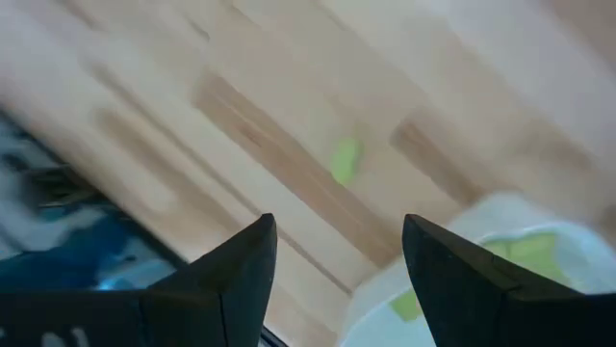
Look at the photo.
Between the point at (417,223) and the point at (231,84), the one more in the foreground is the point at (417,223).
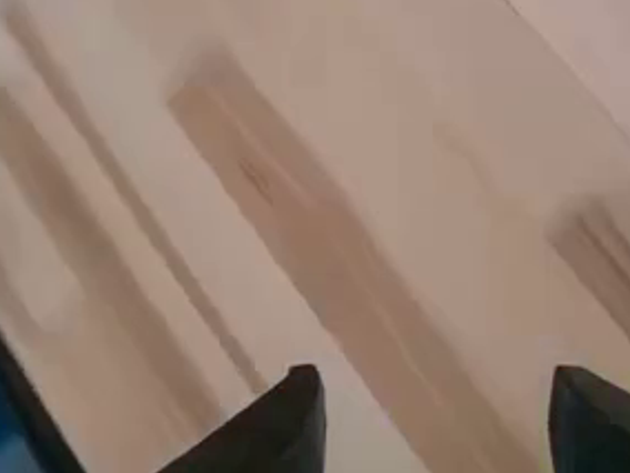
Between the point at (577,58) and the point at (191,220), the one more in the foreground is the point at (577,58).
